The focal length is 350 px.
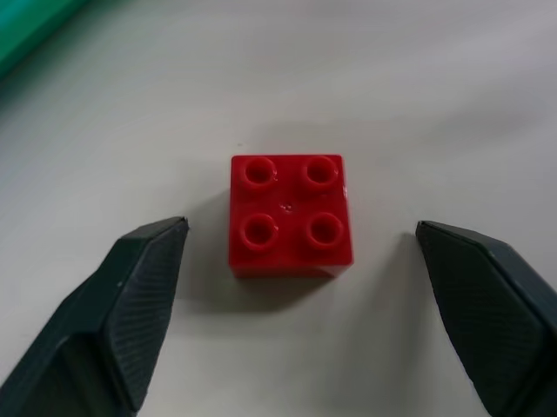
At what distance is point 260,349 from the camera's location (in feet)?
0.32

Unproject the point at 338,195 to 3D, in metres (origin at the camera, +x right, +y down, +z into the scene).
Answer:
(0.016, -0.004, 0.093)

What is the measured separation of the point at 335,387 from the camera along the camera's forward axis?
92mm

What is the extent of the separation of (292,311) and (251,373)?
0.02 m

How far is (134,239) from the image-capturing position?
0.07 m

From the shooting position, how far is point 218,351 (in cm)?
9.6

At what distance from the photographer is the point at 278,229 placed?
0.09m

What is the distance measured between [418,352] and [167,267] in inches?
2.83

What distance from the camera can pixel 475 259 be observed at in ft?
0.24

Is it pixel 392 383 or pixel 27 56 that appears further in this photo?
pixel 27 56

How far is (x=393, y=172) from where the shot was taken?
4.54 inches

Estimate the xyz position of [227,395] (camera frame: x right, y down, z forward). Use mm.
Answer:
(-14, 50, 92)

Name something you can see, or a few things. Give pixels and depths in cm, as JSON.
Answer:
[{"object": "red block", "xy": [289, 216], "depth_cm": 9.2}]

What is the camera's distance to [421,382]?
0.09 metres

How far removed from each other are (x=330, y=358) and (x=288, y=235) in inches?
1.47

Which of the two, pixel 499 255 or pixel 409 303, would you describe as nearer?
pixel 499 255

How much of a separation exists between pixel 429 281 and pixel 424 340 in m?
0.02

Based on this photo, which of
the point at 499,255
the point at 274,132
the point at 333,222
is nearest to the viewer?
the point at 499,255
